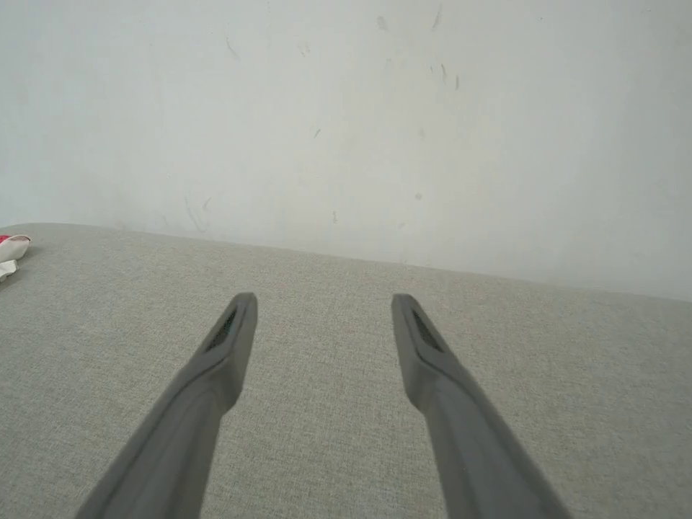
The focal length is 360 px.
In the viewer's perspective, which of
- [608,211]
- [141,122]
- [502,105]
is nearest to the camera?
[502,105]

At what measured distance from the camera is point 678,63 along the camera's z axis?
385mm

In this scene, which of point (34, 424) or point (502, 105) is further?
point (502, 105)

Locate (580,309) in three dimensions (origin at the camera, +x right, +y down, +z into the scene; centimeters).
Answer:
(23.7, 5.1, 37.1)

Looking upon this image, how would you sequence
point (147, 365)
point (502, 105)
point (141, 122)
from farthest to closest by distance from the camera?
point (141, 122), point (502, 105), point (147, 365)

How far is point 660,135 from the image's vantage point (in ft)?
1.394

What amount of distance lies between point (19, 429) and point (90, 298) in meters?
0.143

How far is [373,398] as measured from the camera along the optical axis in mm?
246

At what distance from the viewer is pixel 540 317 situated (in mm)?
351

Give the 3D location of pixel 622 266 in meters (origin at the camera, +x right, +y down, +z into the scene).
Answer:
(0.392, 0.010, 0.519)

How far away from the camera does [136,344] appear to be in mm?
274

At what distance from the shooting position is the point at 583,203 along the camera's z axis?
19.08 inches

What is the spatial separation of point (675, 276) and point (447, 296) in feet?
1.262

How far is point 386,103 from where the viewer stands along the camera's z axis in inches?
18.24

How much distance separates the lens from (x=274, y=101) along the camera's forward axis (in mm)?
487

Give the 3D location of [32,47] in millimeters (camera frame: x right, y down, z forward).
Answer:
(-489, -331, 505)

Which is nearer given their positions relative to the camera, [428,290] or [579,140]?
[428,290]

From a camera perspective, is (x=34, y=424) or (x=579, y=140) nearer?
(x=34, y=424)

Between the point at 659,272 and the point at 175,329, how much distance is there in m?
0.626

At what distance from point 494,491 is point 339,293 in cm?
30.7

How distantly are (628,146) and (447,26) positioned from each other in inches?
10.32

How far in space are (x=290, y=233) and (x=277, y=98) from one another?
0.697ft

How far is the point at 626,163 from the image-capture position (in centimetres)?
44.9
